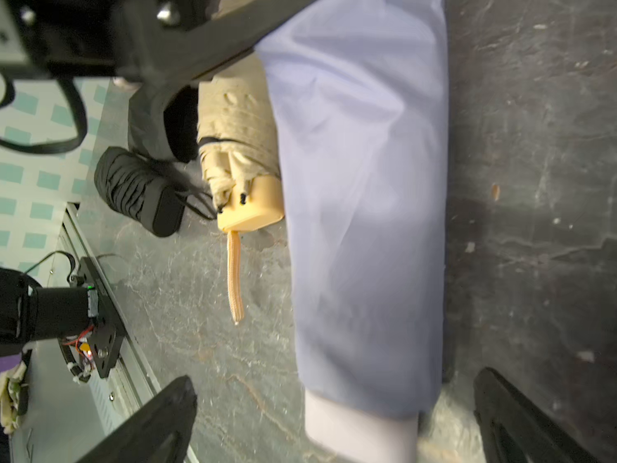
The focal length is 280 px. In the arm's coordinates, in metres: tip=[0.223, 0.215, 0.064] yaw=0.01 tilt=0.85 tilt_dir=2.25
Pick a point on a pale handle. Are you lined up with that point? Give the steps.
Pale handle: at (361, 433)
Going straight down, the gripper lands at: (397, 364)
Offset right in the image ~ -0.006 m
Offset up in the image ~ -0.022 m
Image right, in the arm's axes = (cos(yaw), sin(yaw)) = (cos(0.01), sin(0.01)) = (1.000, 0.010)
Image up, in the arm's axes = (-sin(yaw), cos(yaw)) = (-0.010, 1.000)
Move = offset right * image right + offset up * image up = -0.006 * (1.000, 0.010) + (-0.022) * (-0.010, 1.000) = (-0.006, -0.022) m
Goal = tip + move = (0.223, 0.215) + (-0.006, -0.022) = (0.217, 0.193) m
Distance to move = sqrt((-0.006)**2 + (-0.022)**2) = 0.023 m
Lined up (within 0.02 m)? 0.023 >= 0.02, so no
